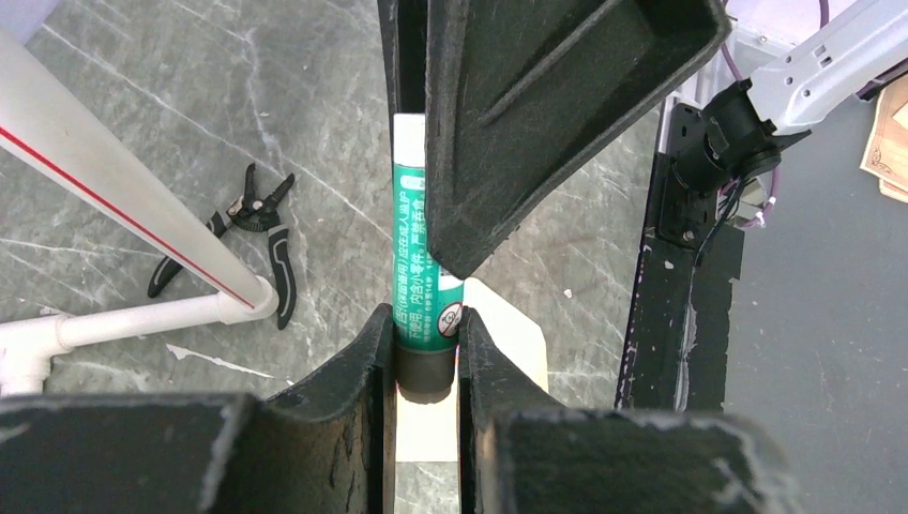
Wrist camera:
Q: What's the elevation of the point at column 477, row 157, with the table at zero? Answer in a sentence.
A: Its height is 0.376 m.
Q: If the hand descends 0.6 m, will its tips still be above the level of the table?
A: no
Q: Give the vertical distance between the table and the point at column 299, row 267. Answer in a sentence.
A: It's 0.000 m up.
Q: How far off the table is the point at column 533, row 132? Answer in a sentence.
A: It's 0.377 m up.
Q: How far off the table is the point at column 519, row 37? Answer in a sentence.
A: Its height is 0.389 m.
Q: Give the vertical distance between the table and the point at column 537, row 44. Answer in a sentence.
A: It's 0.388 m up.
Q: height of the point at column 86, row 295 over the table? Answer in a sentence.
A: It's 0.000 m up.
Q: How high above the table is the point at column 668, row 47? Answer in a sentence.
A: Its height is 0.389 m.
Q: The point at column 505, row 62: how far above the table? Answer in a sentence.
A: It's 0.387 m up.
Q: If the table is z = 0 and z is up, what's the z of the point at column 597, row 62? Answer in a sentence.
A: It's 0.384 m up.
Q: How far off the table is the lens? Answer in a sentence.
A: The camera is at 0.462 m.
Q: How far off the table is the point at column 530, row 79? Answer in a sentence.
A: Its height is 0.384 m.
